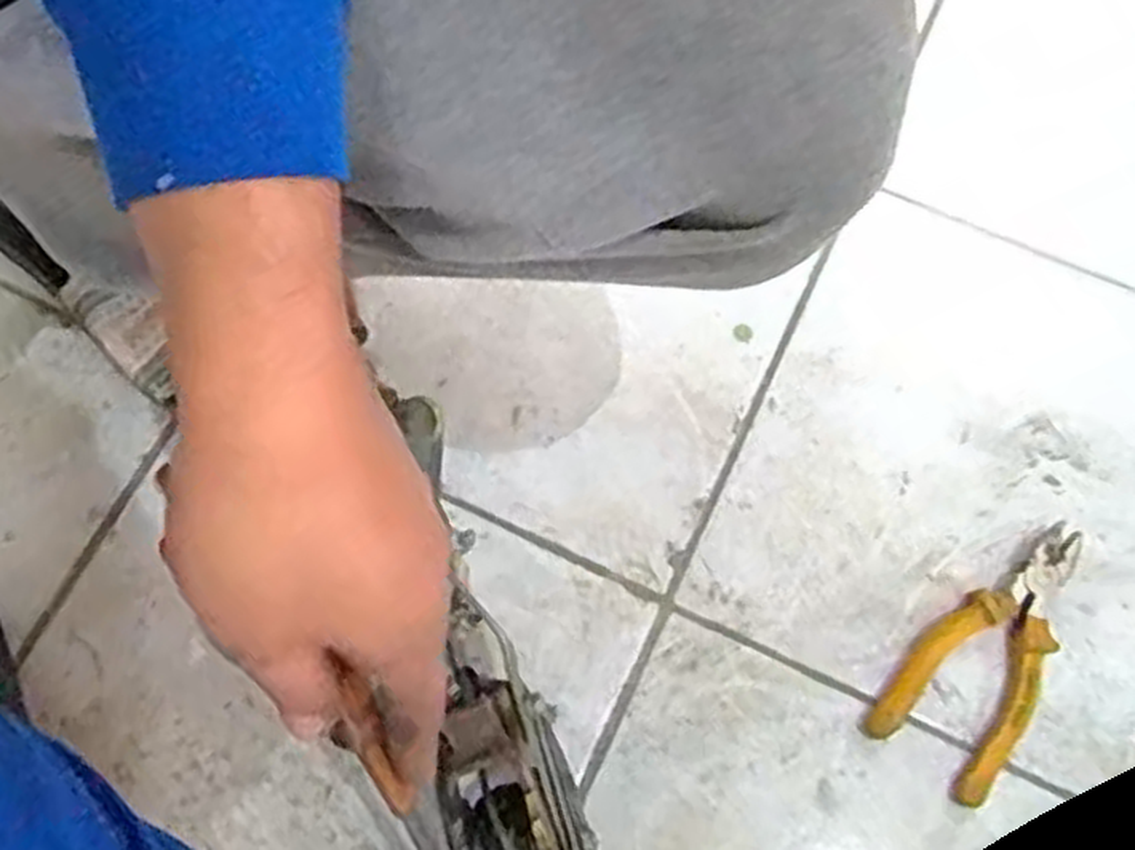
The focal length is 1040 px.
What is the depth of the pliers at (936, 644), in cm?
55.3
